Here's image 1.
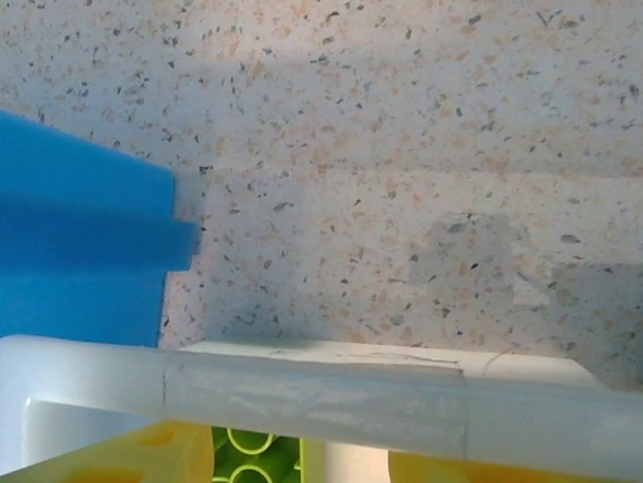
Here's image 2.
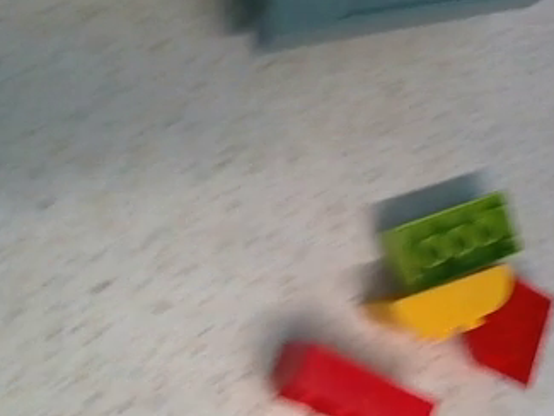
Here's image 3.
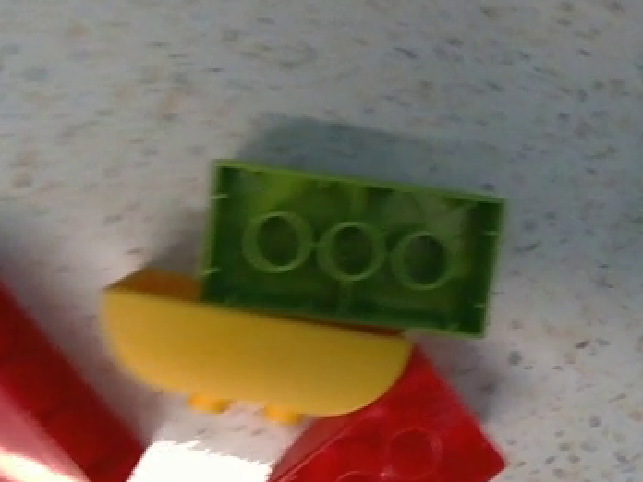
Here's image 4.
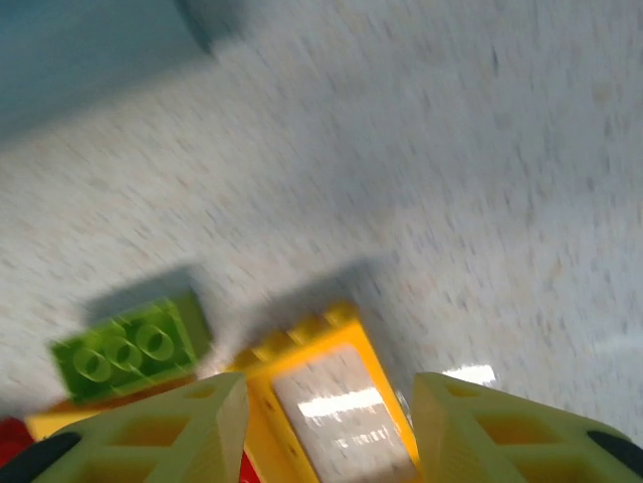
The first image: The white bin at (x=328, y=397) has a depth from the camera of 3 inches.
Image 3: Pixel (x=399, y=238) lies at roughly 6 inches from the camera.
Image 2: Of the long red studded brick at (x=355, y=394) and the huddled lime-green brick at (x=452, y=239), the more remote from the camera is the huddled lime-green brick.
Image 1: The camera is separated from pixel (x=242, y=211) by 6 inches.
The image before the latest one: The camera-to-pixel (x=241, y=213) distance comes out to 6 inches.
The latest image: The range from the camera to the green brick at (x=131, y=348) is 7 inches.
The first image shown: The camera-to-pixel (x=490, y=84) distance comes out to 6 inches.
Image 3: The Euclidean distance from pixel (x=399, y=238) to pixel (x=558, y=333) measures 2 inches.
